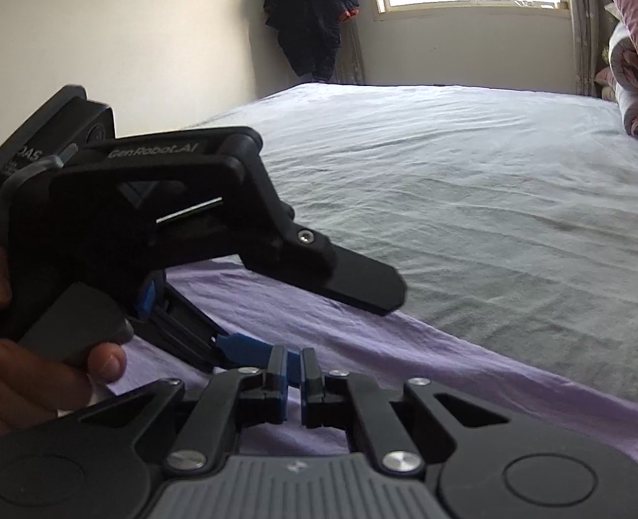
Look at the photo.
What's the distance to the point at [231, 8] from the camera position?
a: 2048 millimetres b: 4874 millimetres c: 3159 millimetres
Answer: a
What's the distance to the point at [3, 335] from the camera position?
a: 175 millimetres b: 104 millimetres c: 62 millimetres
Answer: b
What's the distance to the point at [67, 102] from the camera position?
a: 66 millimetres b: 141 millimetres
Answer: b
